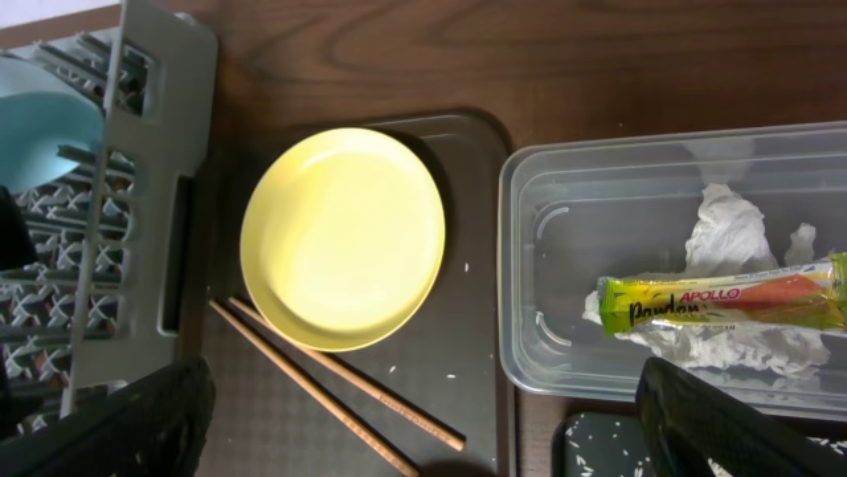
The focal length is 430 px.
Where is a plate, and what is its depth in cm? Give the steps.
Location: (342, 227)
Opposite edges: (342, 129), (342, 350)
Size in the image = 350 - 129 = 221 px
Actual size ~ 18.7 cm
Distance from the camera = focal length * actual size / size in the image = 430 * 18.7 / 221 = 36.4 cm
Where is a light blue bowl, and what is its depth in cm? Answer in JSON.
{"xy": [50, 118], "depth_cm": 32.1}
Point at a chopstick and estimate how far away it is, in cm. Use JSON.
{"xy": [372, 439], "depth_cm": 33.8}
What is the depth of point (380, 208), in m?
0.368
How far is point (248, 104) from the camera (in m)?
0.432
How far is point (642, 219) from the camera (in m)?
0.308
